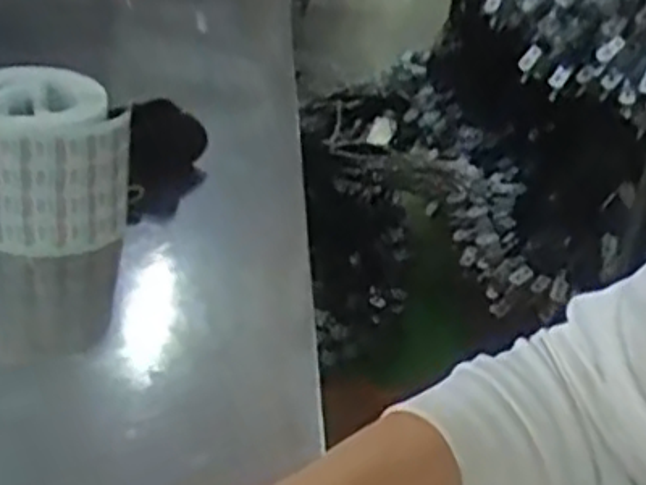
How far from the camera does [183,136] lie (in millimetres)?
846

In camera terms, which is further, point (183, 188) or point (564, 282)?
point (564, 282)

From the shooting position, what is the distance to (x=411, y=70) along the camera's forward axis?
2856 millimetres

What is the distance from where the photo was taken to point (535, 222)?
5.659 ft

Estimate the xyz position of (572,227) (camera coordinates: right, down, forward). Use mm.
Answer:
(440, -27, 1630)

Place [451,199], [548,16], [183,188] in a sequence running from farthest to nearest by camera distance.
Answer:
[451,199] > [548,16] > [183,188]

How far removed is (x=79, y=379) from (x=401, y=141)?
5.975 ft

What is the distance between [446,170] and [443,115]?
1.718 ft

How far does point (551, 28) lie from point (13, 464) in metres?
1.225

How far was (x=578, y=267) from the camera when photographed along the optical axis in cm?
161.7

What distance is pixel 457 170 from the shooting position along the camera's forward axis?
203.1 centimetres

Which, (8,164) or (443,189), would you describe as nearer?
(8,164)

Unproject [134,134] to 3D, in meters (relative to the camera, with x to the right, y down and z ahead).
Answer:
(-0.152, -0.087, 0.738)

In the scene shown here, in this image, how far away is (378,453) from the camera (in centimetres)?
37.7

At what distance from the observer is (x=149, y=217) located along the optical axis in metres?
0.786

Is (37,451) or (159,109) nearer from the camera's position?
(37,451)

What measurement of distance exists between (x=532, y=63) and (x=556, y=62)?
1.59 inches

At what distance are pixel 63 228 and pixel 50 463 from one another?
0.567 feet

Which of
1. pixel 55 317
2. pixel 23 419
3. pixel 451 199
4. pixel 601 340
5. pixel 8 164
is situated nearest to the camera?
pixel 601 340

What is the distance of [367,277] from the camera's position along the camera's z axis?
2104 mm

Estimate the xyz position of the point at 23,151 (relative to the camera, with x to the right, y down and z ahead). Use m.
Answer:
(-0.212, -0.065, 0.644)

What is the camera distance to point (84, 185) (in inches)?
26.53

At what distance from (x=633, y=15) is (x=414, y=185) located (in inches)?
27.56
